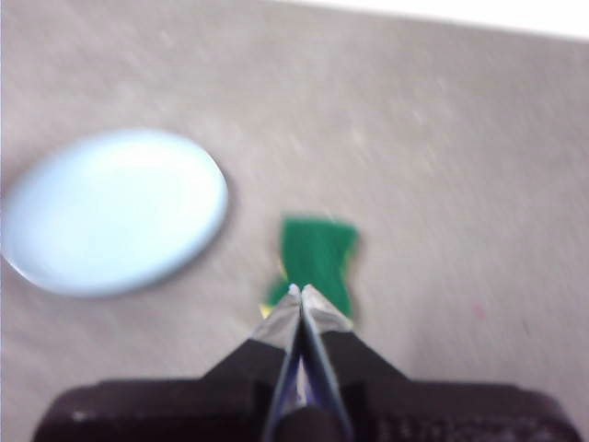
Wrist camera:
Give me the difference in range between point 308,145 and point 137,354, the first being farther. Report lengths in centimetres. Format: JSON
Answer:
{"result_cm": 16.0}
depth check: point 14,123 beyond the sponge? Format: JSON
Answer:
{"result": true}
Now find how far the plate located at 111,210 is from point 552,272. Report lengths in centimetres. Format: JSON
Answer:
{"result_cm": 42.2}
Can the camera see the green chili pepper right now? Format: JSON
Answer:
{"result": false}
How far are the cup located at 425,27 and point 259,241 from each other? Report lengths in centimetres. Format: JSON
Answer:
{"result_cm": null}
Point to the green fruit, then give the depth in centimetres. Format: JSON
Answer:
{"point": null, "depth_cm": null}
